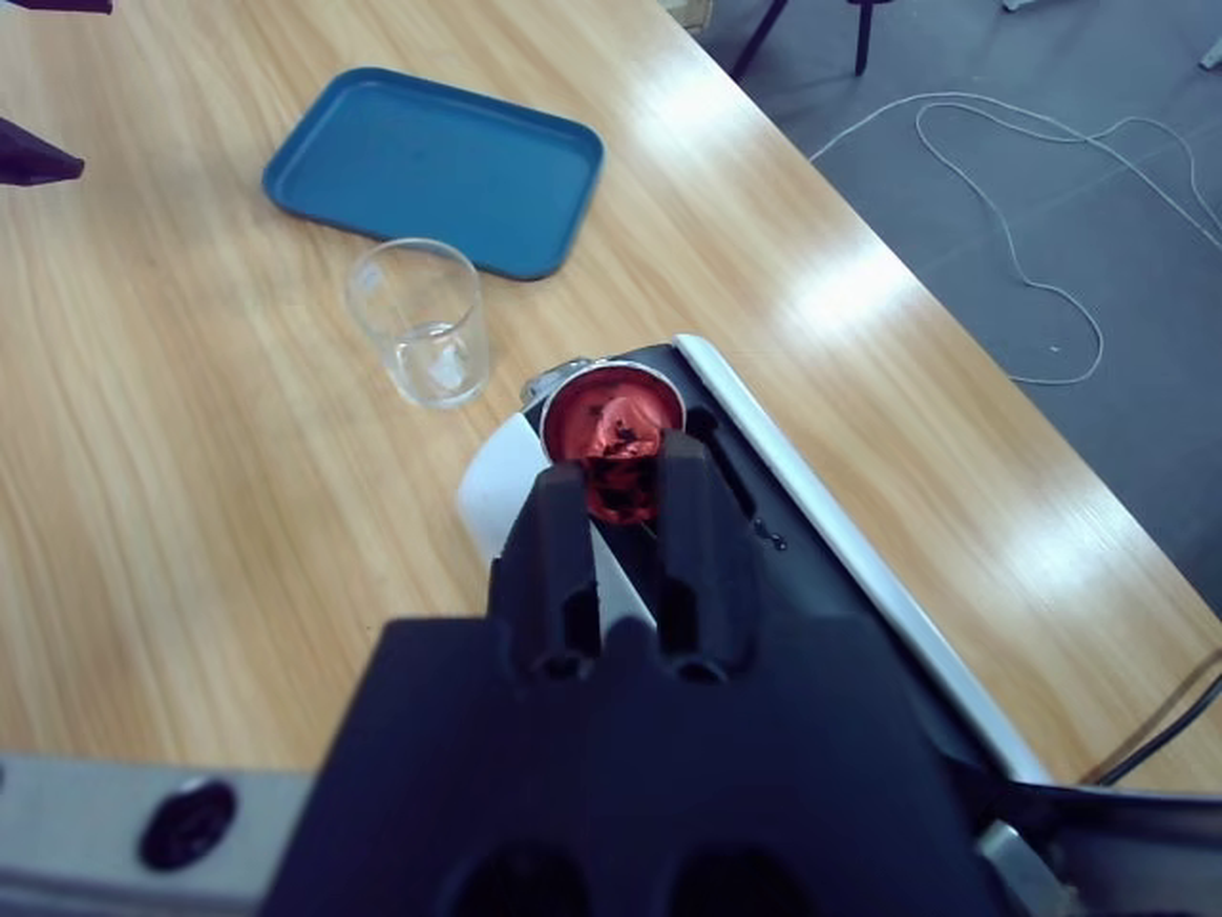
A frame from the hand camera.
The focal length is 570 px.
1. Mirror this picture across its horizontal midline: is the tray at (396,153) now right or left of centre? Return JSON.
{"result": "left"}
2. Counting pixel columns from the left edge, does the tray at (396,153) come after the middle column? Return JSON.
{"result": "no"}
